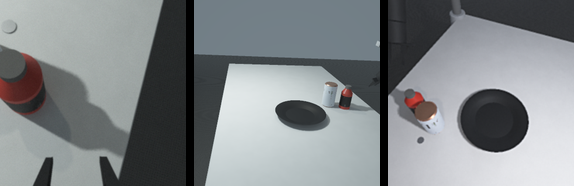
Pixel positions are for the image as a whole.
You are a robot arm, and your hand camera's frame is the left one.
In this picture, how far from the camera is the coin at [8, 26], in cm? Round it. 36cm
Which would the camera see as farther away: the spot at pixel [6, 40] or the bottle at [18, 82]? The spot at pixel [6, 40]
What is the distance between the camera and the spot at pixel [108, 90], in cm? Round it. 36cm
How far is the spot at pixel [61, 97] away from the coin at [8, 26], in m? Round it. 0.14m
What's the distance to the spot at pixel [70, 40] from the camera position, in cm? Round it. 37cm
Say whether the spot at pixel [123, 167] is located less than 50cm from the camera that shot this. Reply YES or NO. NO
